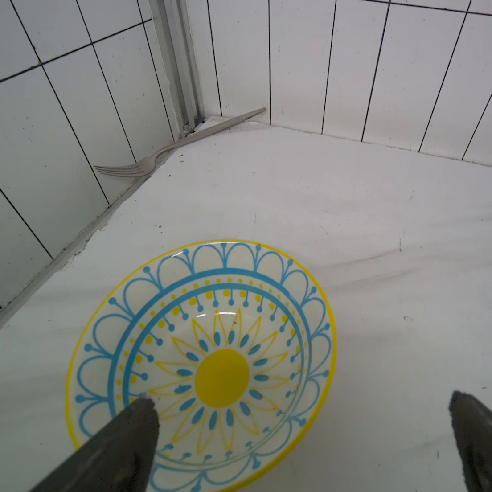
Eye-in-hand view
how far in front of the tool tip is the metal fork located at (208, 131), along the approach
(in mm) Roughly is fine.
~335 mm
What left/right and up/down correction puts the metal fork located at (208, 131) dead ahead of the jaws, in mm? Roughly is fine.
Left 103 mm, then up 27 mm
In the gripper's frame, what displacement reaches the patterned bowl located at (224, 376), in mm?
Left 39 mm, then down 63 mm, then forward 62 mm
